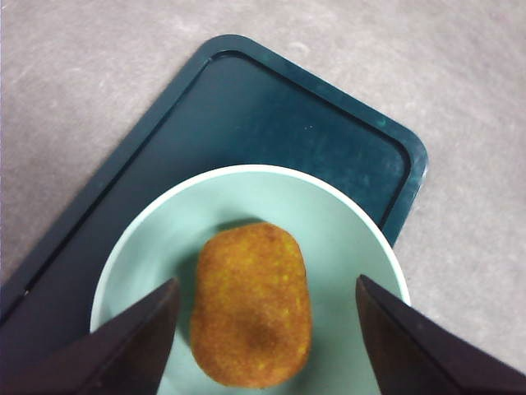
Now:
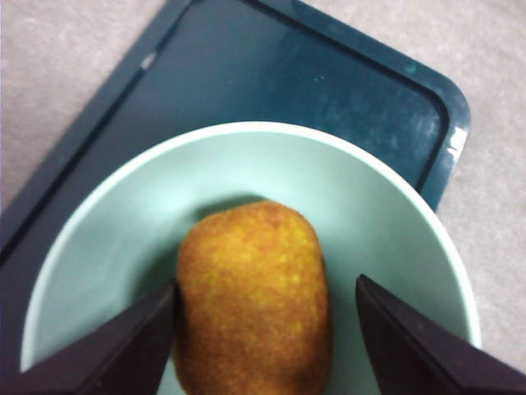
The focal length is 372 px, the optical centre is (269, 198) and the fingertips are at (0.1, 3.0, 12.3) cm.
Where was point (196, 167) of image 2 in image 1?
[212, 196]
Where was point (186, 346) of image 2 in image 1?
[203, 325]
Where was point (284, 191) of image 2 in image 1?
[277, 215]
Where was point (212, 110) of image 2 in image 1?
[223, 150]
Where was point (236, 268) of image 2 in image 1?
[243, 269]
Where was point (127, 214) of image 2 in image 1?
[162, 229]
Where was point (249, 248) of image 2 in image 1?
[252, 255]
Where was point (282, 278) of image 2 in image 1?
[276, 277]
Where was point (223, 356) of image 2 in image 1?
[232, 332]
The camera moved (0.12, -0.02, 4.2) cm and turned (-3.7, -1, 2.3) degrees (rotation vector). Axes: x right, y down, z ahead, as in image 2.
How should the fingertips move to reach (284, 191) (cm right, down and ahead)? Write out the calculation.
In image 1: (277, 215)
Lens distortion: small
Without the rotation = (277, 215) rotated by (3.7, 1, -2.3) degrees = (284, 191)
Parallax in x = 284 - 284 = 0 px, too small to triangulate
Depth by eye ≈ 14.6 cm
Right of the camera = (x - centre x) * depth / focal length = (284 - 269) * 14.6 / 372 = 0.6 cm
Down from the camera = (y - centre y) * depth / focal length = (191 - 198) * 14.6 / 372 = -0.3 cm
Offset = (right, down, depth) - fingertips = (0.6, -0.3, 14.6) - (0.1, 3.0, 12.3) = (0.5, -3.3, 2.3) cm
If I closed now, would that point be between the fingertips? no
